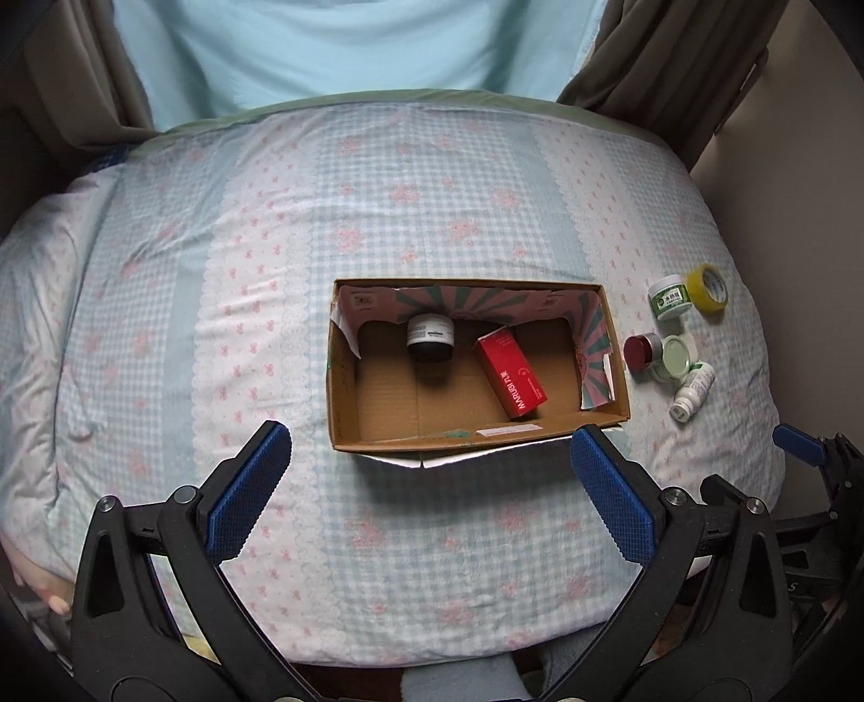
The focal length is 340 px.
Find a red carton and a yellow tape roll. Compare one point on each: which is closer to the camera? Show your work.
Red carton: pixel (508, 371), depth ~ 38.0 cm
Yellow tape roll: pixel (715, 296), depth ~ 49.5 cm
Comparison: 38.0 < 49.5
Answer: red carton
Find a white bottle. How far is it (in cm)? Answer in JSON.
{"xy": [694, 388], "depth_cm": 40.0}
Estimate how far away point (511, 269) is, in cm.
46.8
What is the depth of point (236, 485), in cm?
7.3
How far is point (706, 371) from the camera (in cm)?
40.6
